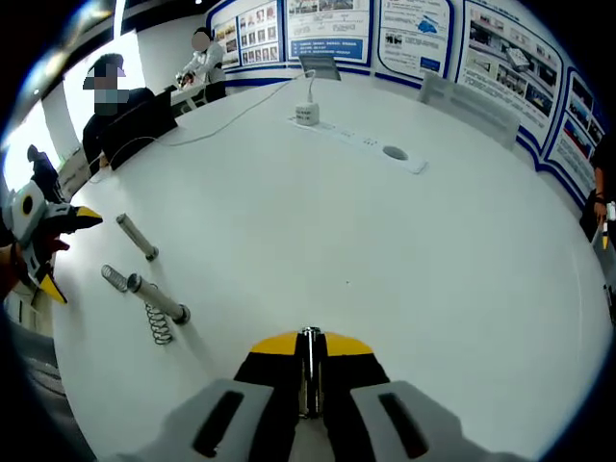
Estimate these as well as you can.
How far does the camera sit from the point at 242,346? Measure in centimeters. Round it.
11 cm
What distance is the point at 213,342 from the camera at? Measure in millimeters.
115 mm
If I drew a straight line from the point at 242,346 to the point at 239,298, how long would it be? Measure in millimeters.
36 mm
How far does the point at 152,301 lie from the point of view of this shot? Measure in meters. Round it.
0.09 m
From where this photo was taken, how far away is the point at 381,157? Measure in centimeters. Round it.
26 cm
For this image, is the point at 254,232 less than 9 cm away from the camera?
nope
